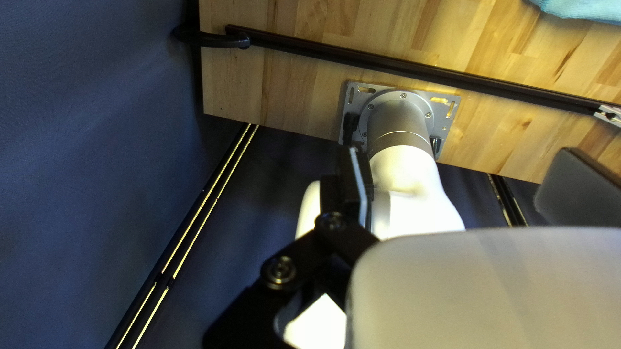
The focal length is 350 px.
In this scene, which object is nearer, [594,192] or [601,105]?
[594,192]

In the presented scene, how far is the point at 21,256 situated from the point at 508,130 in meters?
0.684

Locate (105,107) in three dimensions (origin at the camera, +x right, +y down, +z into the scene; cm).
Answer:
(-24.4, -7.0, 41.3)

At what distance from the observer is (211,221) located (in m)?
0.766

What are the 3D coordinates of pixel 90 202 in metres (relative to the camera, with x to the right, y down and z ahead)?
(-0.266, 0.045, 0.420)

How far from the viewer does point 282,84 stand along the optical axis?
1.940ft

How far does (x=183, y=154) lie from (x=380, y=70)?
39.6 cm

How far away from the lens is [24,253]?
338 mm

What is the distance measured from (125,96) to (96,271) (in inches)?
9.39

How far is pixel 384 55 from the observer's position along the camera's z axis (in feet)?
1.757

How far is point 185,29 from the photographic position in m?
0.538

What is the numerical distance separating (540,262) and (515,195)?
115.7 cm

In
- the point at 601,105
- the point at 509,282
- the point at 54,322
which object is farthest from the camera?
the point at 601,105

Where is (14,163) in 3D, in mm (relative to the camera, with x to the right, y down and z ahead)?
(-265, -2, 308)

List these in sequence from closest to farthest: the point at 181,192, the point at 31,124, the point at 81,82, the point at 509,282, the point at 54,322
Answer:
1. the point at 509,282
2. the point at 31,124
3. the point at 81,82
4. the point at 54,322
5. the point at 181,192

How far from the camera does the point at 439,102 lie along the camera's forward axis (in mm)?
563

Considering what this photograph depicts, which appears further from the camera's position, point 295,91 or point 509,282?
point 295,91

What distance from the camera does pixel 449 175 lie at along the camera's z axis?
108.7cm

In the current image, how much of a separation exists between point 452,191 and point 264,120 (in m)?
0.673

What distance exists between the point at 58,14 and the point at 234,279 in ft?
1.709

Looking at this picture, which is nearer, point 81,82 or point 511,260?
point 511,260

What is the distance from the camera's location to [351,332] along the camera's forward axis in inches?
2.57

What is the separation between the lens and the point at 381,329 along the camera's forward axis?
60mm
